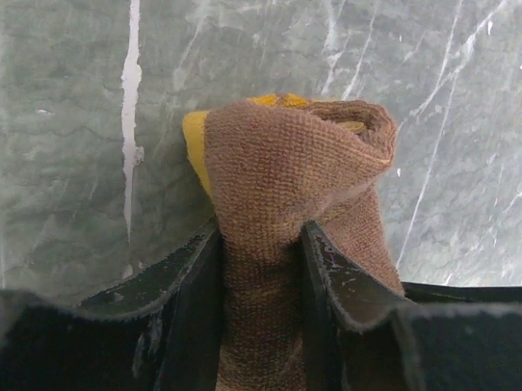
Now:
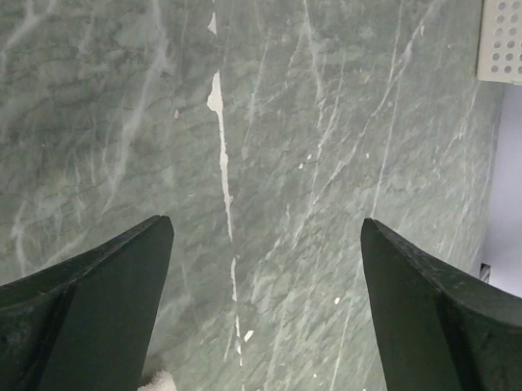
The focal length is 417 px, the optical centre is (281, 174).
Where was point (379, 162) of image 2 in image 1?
[416, 188]
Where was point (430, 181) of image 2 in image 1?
[482, 244]
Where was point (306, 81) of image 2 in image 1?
[311, 11]
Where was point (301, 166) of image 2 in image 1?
hidden
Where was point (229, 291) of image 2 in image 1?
hidden
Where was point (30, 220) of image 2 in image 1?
out of view
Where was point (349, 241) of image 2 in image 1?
hidden
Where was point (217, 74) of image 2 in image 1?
out of view
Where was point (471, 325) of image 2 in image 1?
on the gripper
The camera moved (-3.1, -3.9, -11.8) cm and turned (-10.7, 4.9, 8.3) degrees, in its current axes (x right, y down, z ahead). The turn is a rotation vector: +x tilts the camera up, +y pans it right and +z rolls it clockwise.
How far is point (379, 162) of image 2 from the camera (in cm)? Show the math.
Match in image 1: (416, 188)
Lens distortion: small
With the camera's turn undone = (416, 188) rotated by (10.7, -4.9, -8.3) degrees = (374, 93)
Disparity in y = 93 - 162 = -69 px
Pixels from centre = 93 - 174 = -81 px
Depth = (focal length * move down - pixels from centre * move ahead) / disparity = (417 * (-3.9) - (-81) * (-11.8)) / (-69) = (-1626.3 - 955.8) / (-69) = -2582.1 / (-69) = 37.4 cm
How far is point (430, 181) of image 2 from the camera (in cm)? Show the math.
Match in image 1: (482, 244)
Lens distortion: small
With the camera's turn undone = (482, 244) rotated by (10.7, -4.9, -8.3) degrees = (441, 139)
Disparity in y = 139 - 181 = -42 px
Pixels from centre = 139 - 174 = -35 px
Depth = (focal length * move down - pixels from centre * move ahead) / disparity = (417 * (-3.9) - (-35) * (-11.8)) / (-42) = (-1626.3 - 413) / (-42) = -2039.3 / (-42) = 48.6 cm
